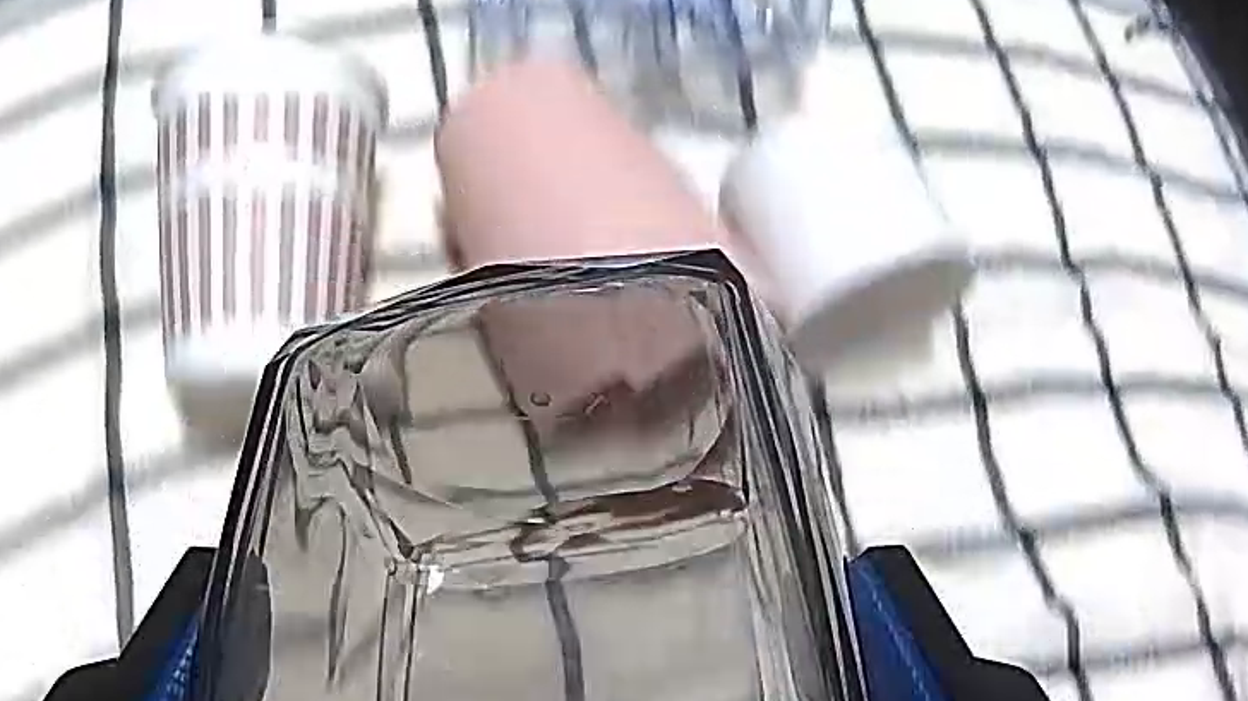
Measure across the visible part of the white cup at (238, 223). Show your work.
Real size ≈ 6.0 cm
Opposite edges: (157, 227), (371, 219)
Apparent size = √((371 − 157)² + (227 − 219)²) = 214 px
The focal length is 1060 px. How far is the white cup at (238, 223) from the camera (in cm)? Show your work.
Distance = focal length × real size ÷ apparent size = 1060 × 6.0 ÷ 214 = 29.7 cm
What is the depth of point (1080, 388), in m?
0.337
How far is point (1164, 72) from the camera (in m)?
0.429
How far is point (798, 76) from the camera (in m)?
0.394
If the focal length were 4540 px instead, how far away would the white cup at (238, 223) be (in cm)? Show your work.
Distance = focal length × real size ÷ apparent size = 4540 × 6.0 ÷ 214 = 127.3 cm
